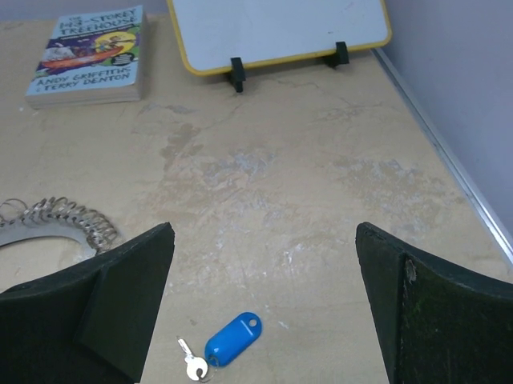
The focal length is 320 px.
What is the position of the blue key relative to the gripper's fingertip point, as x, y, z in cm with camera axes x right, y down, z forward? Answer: (-2.4, 9.4, 8.1)
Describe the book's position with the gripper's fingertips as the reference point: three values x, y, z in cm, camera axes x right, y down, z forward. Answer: (-22.2, -19.0, 25.8)
